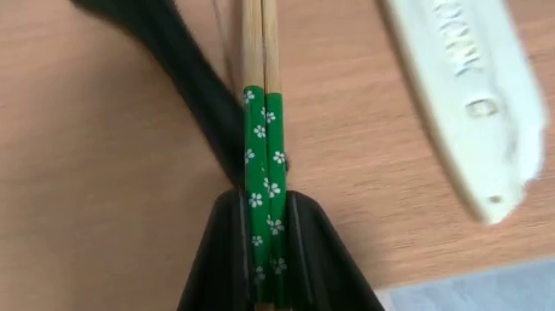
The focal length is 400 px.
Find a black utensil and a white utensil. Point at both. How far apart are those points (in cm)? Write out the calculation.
Black utensil: at (169, 58), depth ≈ 16.6 cm
White utensil: at (468, 95), depth ≈ 16.0 cm
Offset across the image ≈ 12.5 cm
Depth offset = 16.6 - 16.0 = 0.6 cm
Straight-line distance = sqrt(offset across the image^2 + depth offset^2) = sqrt(12.5^2 + 0.6^2) = 12.5 cm
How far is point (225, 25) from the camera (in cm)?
18.4
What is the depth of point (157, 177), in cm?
16.5
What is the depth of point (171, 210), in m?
0.161
